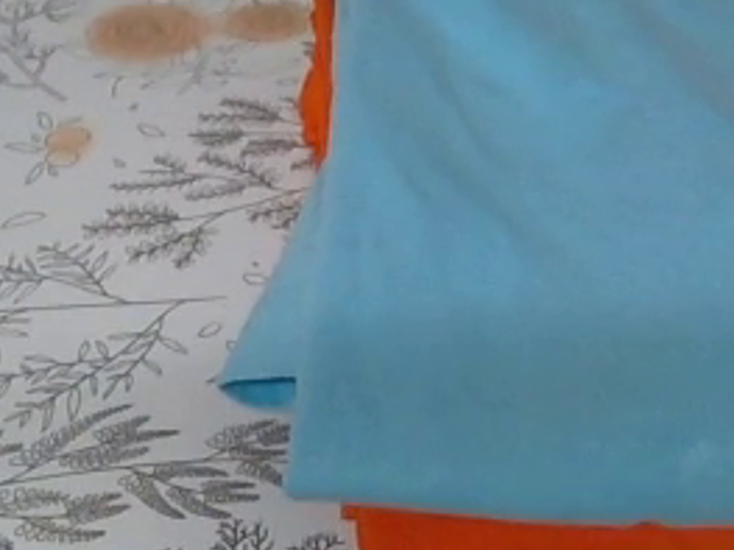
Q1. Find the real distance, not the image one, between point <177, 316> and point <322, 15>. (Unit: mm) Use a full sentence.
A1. The segment joining point <177, 316> and point <322, 15> has a length of 108mm.

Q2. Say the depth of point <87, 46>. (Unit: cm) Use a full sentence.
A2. The estimated depth of point <87, 46> from the camera is 36.7cm.

